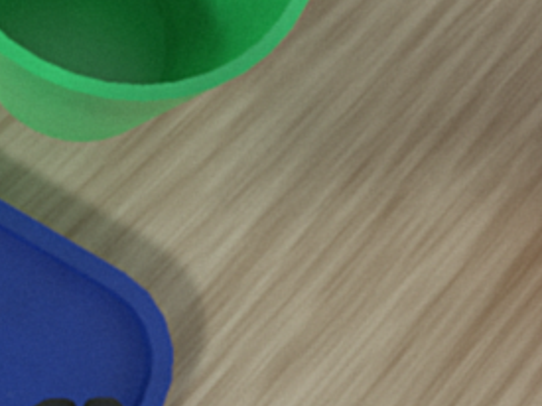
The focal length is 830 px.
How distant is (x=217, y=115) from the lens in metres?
0.240

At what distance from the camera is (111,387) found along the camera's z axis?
0.703 feet

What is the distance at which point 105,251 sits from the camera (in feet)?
0.731

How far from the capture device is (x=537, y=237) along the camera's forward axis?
27.0cm

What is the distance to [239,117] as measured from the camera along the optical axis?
0.796ft

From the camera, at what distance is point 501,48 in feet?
0.908

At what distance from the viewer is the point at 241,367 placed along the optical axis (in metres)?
0.231
